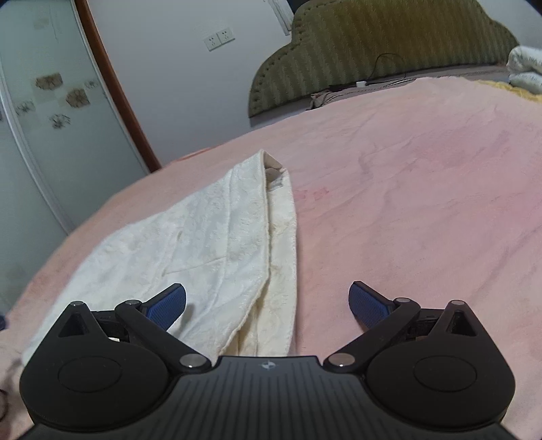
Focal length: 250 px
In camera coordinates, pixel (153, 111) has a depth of 139 centimeters.
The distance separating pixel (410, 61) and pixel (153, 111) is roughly 161 centimeters.
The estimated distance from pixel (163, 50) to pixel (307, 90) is 95 centimeters.
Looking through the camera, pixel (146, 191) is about 59 centimeters away.
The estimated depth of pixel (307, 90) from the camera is 124 centimeters.
